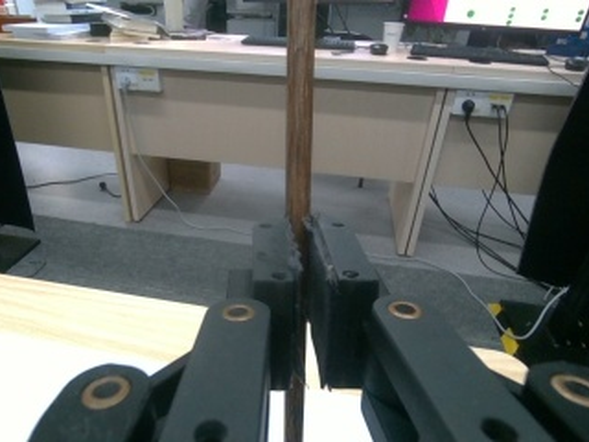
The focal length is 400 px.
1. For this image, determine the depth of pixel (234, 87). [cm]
142cm.
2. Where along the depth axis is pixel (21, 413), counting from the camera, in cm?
28cm.
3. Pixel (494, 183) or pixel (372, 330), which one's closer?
Pixel (372, 330).
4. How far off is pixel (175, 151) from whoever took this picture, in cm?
159cm.
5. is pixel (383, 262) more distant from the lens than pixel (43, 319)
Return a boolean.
True
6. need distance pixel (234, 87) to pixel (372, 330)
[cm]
145cm.
